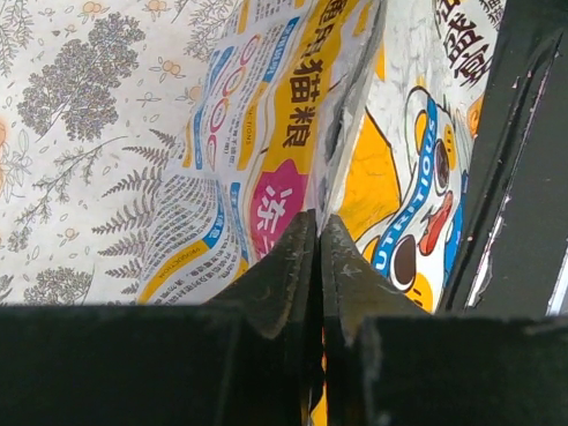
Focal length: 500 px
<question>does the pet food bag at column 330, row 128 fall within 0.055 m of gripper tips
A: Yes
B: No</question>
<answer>A</answer>
